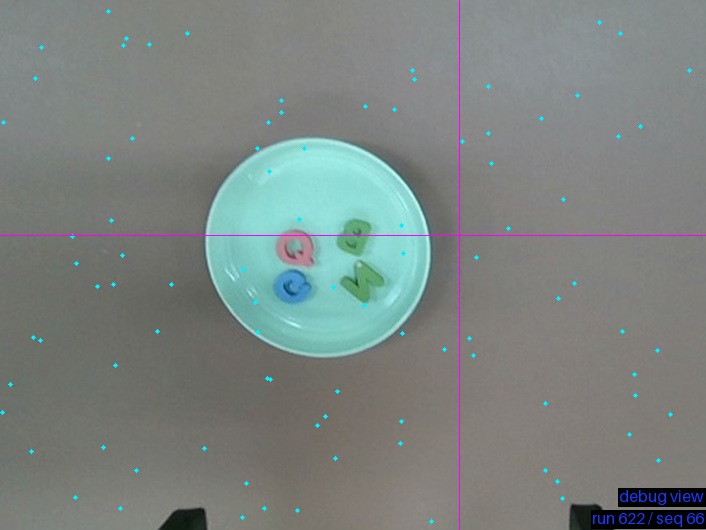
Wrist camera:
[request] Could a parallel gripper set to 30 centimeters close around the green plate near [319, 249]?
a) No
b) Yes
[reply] b
